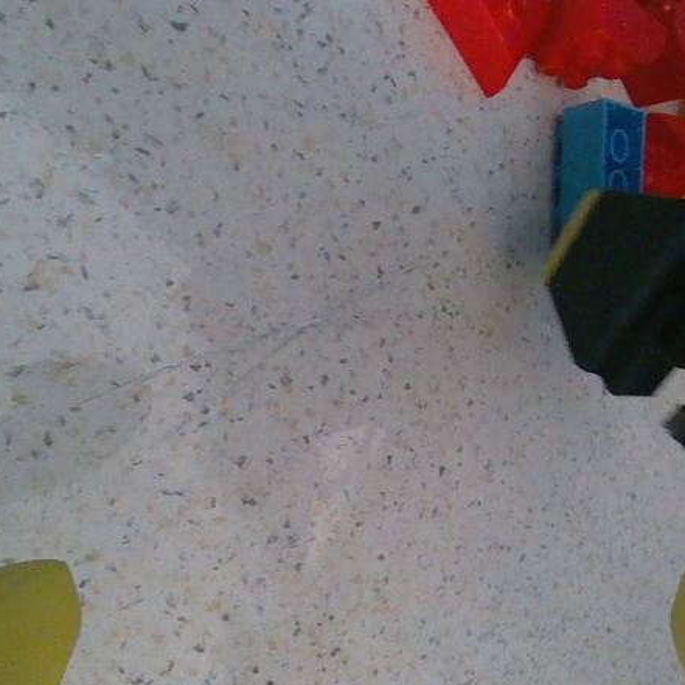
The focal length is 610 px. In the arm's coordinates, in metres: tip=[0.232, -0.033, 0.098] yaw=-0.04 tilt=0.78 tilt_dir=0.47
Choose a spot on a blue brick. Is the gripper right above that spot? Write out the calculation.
Blue brick: pixel (601, 132)
Where the gripper would land: (157, 469)
Error right in the image ≈ 0.171 m
Error up in the image ≈ 0.111 m
Image right, in the arm's axes = (cos(yaw), sin(yaw)) = (cos(-0.04), sin(-0.04)) = (0.999, -0.040)
Image up, in the arm's axes = (-sin(yaw), cos(yaw)) = (0.040, 0.999)
Move = error right × image right + error up × image up = 0.171 × (0.999, -0.040) + 0.111 × (0.040, 0.999) = (0.175, 0.104) m
Goal = tip + move = (0.232, -0.033) + (0.175, 0.104) = (0.407, 0.071) m
Distance to move = √(0.175² + 0.104²) = 0.204 m
Lined up (within 0.02 m)? 0.204 ≥ 0.02, so no
